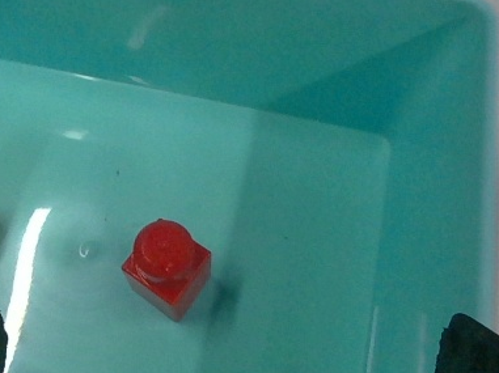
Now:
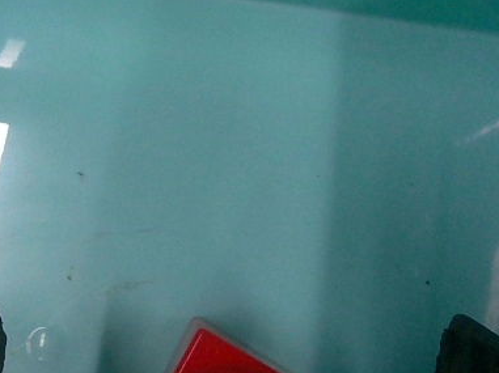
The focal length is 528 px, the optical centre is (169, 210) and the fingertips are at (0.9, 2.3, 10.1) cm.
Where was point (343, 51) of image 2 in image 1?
[257, 128]
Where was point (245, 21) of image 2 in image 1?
[212, 111]
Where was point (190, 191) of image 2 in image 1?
[170, 186]
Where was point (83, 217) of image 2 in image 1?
[115, 193]
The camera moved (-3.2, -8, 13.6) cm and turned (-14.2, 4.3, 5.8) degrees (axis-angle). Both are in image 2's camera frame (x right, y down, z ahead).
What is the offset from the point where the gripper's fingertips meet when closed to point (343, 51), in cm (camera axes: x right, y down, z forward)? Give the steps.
Match in image 1: (257, 128)
Lens distortion: small
Without the rotation = (257, 128) rotated by (14.2, -4.3, -5.8) degrees = (205, -20)
Disparity in x = 205 - 343 = -138 px
Pixels from centre = 205 - 169 = 36 px
Depth = (focal length × move right - pixels from centre × move ahead) / disparity = (528 × (-3.2) - 36 × 13.6) / (-138) = (-1689.6 - 489.6) / (-138) = -2179.2 / (-138) = 15.8 cm
Right of the camera = (x - centre x) × depth / focal length = (343 - 169) × 15.8 / 528 = 5.2 cm
Down from the camera = (y - centre y) × depth / focal length = (51 - 210) × 15.8 / 528 = -4.8 cm
From the fingertips = (right, down, depth) - fingertips = (5.2, -4.8, 15.8) - (0.9, 2.3, 10.1) = (4.3, -7.1, 5.7) cm
Between the fingers? no
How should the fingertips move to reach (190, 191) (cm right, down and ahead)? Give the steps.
Match in image 1: (170, 186)
Lens distortion: small
Without the rotation = (170, 186) rotated by (14.2, -4.3, -5.8) degrees = (120, 53)
Disparity in y = 53 - 191 = -138 px
Pixels from centre = 53 - 210 = -157 px
Depth = (focal length × move down - pixels from centre × move ahead) / disparity = (528 × (-8) - (-157) × 13.6) / (-138) = (-4224 - (-2135.2)) / (-138) = -2088.8 / (-138) = 15.1 cm
Right of the camera = (x - centre x) × depth / focal length = (190 - 169) × 15.1 / 528 = 0.6 cm
Down from the camera = (y - centre y) × depth / focal length = (191 - 210) × 15.1 / 528 = -0.5 cm
From the fingertips = (right, down, depth) - fingertips = (0.6, -0.5, 15.1) - (0.9, 2.3, 10.1) = (-0.3, -2.8, 5.0) cm
Between the fingers? no
